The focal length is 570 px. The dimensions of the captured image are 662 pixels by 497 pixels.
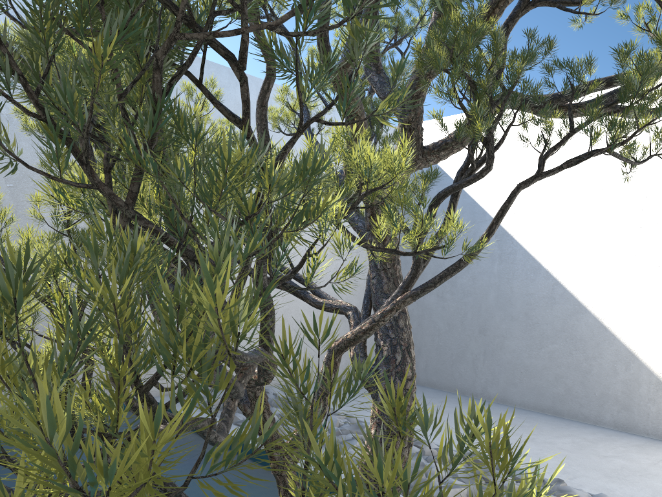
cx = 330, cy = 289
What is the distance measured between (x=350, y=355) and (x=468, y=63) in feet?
3.51

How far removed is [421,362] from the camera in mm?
5910

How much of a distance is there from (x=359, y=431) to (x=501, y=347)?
2.04 metres

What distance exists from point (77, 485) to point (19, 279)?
12cm

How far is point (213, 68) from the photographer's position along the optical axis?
4.74 metres

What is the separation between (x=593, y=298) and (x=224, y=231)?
4826 millimetres

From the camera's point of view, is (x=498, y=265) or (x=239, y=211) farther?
(x=498, y=265)

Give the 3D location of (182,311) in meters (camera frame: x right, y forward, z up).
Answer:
(-0.07, 0.26, -0.01)

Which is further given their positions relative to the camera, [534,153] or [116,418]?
[534,153]

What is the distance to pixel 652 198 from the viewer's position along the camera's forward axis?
171 inches

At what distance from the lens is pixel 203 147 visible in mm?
534

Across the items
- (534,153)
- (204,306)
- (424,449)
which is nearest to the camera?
(204,306)

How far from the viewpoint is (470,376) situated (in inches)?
215

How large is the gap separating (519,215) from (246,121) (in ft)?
16.4

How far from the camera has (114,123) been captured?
0.49 meters

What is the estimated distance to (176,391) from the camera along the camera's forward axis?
4.67m

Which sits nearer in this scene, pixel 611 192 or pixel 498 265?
pixel 611 192

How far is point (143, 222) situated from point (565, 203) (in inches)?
194

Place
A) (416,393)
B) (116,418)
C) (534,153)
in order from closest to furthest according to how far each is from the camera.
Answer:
(116,418) < (534,153) < (416,393)

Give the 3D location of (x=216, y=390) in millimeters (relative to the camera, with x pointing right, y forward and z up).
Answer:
(-52, 261, -46)

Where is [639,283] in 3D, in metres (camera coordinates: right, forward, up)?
(2.37, 4.39, 0.05)

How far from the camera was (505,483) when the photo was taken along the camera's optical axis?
119 inches

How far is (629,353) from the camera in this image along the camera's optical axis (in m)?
4.42
